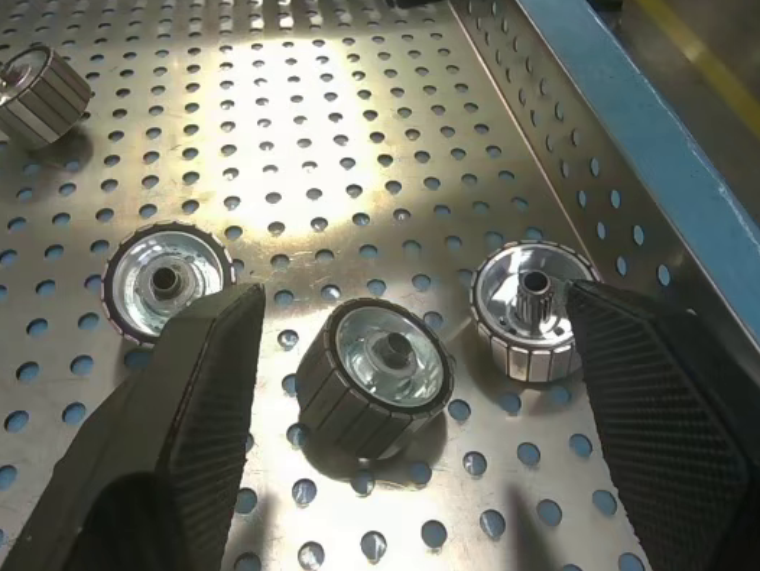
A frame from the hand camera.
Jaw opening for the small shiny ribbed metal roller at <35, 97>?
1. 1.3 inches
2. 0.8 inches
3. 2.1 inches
1
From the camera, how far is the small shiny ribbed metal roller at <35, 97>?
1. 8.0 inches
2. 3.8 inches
1
